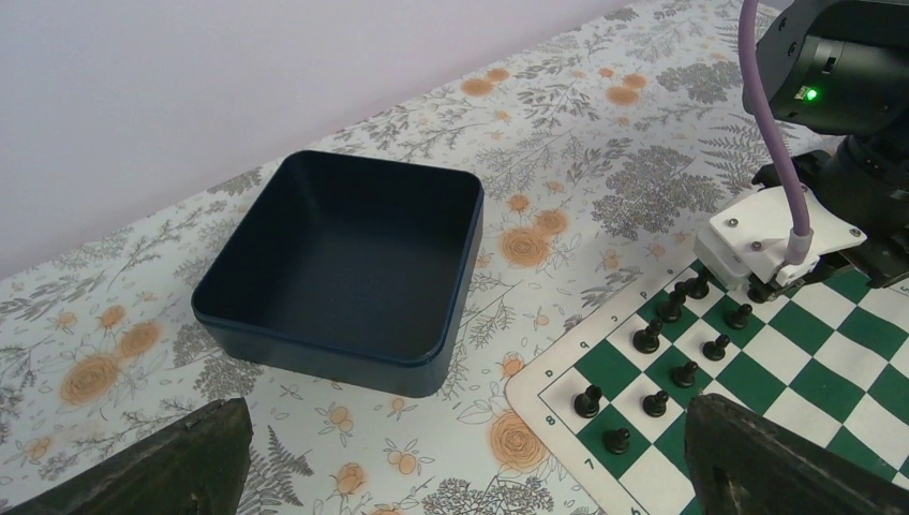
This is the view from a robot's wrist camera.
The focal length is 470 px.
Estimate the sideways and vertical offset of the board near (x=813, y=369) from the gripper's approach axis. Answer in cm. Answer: You'd move 26.3 cm right and 15.1 cm down.
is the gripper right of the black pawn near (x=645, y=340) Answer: no
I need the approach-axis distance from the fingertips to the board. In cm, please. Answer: Still 20.8 cm.
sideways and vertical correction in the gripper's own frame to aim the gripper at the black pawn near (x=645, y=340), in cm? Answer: You'd move 14.0 cm right and 13.6 cm down.
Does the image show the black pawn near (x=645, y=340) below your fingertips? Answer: No.
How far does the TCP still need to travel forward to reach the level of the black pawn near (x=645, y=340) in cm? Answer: The black pawn near (x=645, y=340): 22.4 cm.
